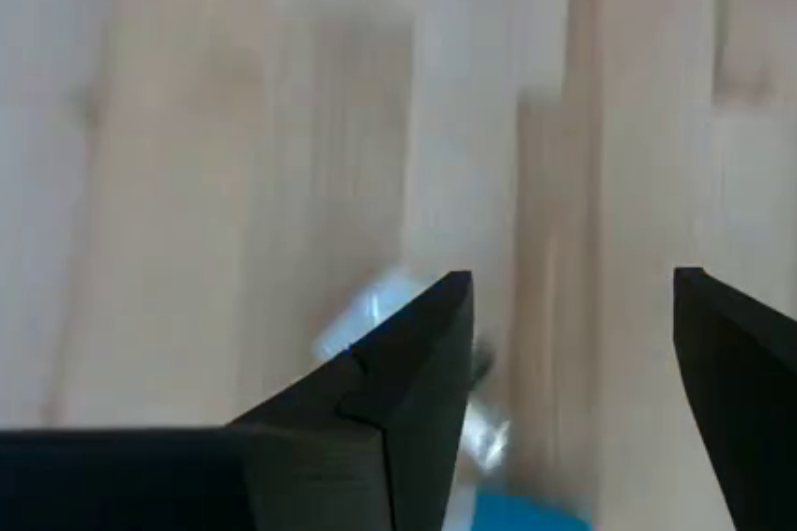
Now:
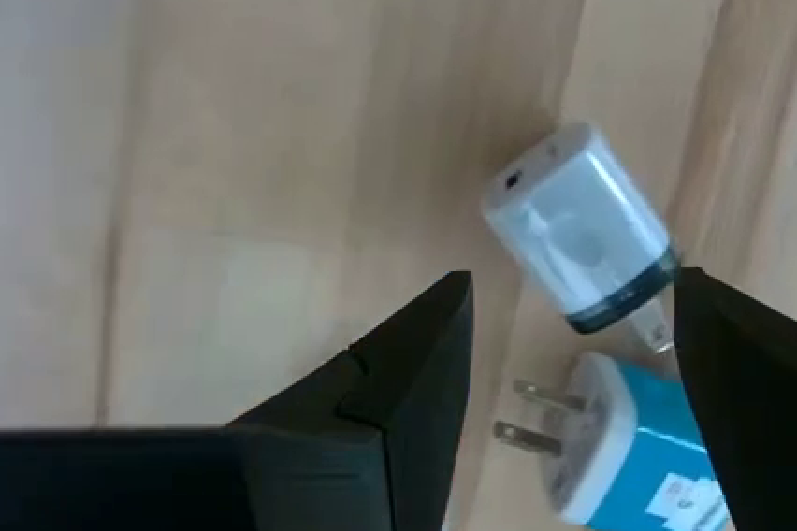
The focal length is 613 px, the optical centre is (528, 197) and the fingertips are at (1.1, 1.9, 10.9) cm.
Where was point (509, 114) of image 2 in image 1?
[357, 267]
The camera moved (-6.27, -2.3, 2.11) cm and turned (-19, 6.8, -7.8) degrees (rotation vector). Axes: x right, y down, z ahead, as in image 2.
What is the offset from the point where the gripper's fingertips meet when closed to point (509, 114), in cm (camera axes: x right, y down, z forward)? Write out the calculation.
In image 1: (357, 267)
Lens distortion: small
Without the rotation = (357, 267) rotated by (19, -6.8, 7.8) degrees = (276, 29)
Parallax in x = 276 − 509 = -233 px
Pixels from centre = 276 − 528 = -252 px
Depth = (focal length × move right − pixels from centre × move ahead) / parallax = (613 × (-6.27) − (-252) × 2.11) / (-233) = (-3843.51 − (-531.72)) / (-233) = -3311.79 / (-233) = 14.2 cm
Right of the camera = (x − centre x) × depth / focal length = (509 − 528) × 14.2 / 613 = -0.4 cm
Down from the camera = (y − centre y) × depth / focal length = (114 − 197) × 14.2 / 613 = -1.9 cm
From the fingertips = (right, down, depth) − fingertips = (-0.4, -1.9, 14.2) − (1.1, 1.9, 10.9) = (-1.5, -3.8, 3.3) cm
Between the fingers? no
